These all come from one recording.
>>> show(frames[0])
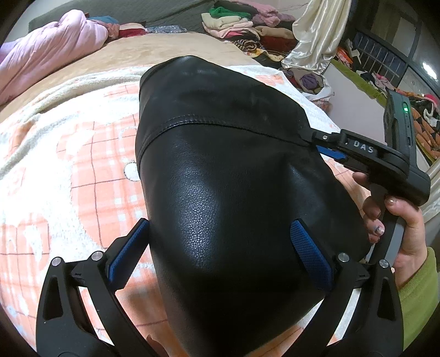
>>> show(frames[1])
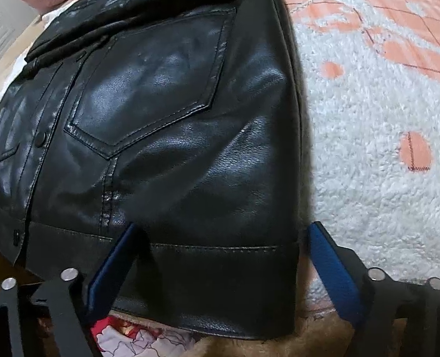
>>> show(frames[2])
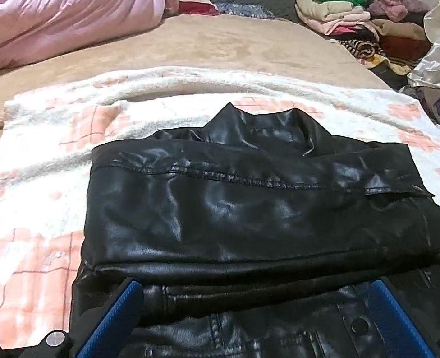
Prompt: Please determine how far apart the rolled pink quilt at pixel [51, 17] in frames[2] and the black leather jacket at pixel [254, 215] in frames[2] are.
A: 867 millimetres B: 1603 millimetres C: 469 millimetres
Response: A

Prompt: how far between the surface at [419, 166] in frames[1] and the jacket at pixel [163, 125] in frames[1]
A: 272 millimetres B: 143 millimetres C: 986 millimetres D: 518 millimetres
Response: B

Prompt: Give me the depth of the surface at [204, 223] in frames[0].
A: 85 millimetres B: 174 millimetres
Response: A

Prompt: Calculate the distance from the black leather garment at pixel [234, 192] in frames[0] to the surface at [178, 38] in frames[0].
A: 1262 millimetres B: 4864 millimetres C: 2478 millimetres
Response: A

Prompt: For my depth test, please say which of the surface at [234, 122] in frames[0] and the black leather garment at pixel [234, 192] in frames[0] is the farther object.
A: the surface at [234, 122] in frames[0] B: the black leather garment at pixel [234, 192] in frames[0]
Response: A

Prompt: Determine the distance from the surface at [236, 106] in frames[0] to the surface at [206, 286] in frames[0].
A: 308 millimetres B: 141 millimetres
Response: B

